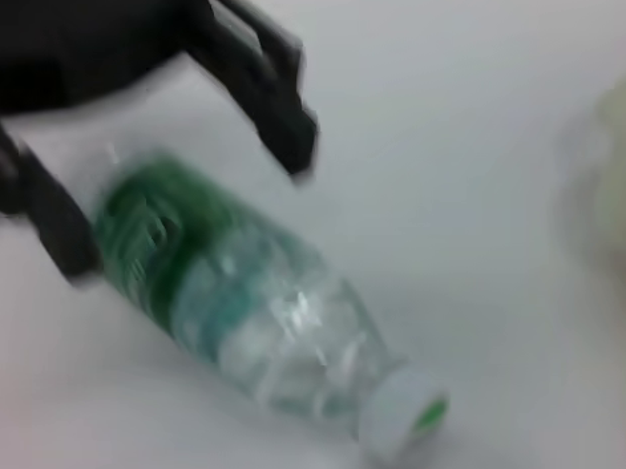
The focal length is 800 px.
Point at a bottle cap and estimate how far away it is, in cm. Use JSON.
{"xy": [404, 409], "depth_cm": 26.5}
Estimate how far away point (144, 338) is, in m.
0.340
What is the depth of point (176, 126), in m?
0.432
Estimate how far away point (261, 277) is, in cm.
28.7
